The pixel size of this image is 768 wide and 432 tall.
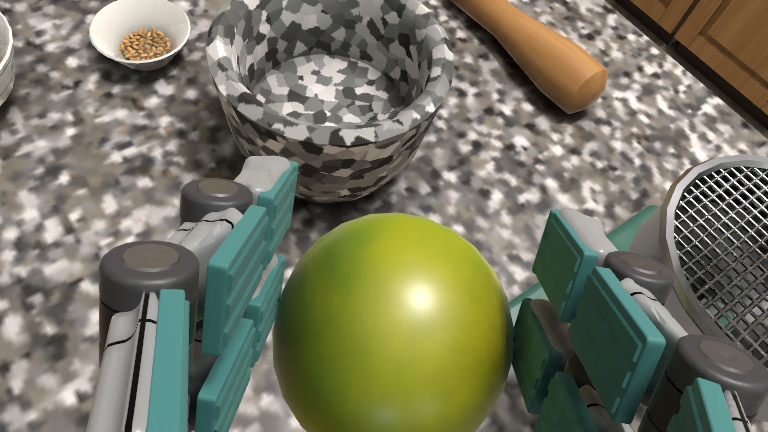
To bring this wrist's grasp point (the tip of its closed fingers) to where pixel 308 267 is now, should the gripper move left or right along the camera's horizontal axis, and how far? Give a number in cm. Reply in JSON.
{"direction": "left", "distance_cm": 2.7}

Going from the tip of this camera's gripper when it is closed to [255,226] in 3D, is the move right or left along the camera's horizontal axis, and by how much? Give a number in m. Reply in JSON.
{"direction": "left", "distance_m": 0.032}

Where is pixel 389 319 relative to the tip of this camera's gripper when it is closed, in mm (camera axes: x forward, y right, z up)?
(-7, -5, -5)

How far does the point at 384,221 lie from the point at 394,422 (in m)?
0.05

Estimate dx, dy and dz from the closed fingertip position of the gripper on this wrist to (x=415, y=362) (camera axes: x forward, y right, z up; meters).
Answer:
(-0.009, 0.001, -0.015)

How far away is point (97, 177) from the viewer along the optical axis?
0.41 meters

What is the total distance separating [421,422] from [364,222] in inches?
2.20

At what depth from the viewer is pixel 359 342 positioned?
0.459 feet

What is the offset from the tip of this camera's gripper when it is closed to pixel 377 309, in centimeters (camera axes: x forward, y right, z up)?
(-0.7, -0.8, -0.3)

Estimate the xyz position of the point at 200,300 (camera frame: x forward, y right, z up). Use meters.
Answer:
(0.109, -0.034, -0.016)

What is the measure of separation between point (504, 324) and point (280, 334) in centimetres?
6.1

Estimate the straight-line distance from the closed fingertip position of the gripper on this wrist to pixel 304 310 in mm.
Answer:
27

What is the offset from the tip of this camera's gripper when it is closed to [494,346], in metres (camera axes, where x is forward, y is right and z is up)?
(0.001, 0.022, -0.014)

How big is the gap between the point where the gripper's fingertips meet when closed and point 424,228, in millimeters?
21

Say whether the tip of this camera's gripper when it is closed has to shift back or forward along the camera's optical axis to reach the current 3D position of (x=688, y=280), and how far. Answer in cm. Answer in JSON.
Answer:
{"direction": "forward", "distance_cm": 7.1}

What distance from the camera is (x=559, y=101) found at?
1.591ft

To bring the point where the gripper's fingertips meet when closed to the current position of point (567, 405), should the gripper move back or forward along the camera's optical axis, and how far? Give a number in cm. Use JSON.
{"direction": "back", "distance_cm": 2.1}

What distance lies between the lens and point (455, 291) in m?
0.15

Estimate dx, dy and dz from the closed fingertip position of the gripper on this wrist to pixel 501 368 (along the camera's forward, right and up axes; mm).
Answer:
(7, 25, -21)

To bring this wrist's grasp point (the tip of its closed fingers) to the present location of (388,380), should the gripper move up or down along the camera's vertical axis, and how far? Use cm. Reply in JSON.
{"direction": "down", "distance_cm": 2.0}
